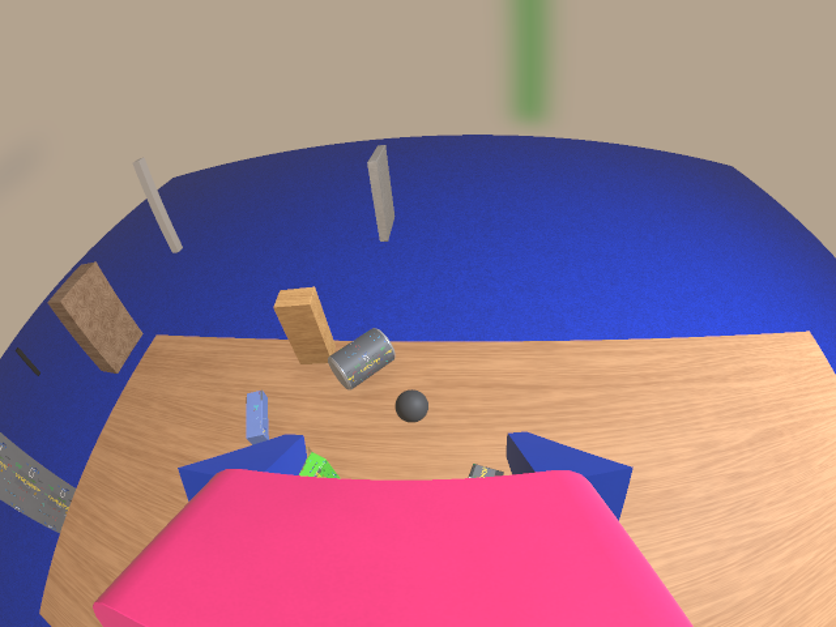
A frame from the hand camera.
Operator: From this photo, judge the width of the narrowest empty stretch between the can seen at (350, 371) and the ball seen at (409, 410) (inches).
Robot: About 3 inches.
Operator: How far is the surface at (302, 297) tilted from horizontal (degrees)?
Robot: About 1°.
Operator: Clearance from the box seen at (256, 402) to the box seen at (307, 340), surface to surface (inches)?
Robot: About 4 inches.
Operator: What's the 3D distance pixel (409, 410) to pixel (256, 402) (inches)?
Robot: About 12 inches.
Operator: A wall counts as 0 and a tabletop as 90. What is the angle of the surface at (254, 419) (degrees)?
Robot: About 90°.
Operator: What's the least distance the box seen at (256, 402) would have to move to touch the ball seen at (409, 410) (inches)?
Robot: About 9 inches.
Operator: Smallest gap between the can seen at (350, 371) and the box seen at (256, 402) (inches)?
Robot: About 6 inches.
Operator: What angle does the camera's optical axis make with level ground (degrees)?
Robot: About 44°.
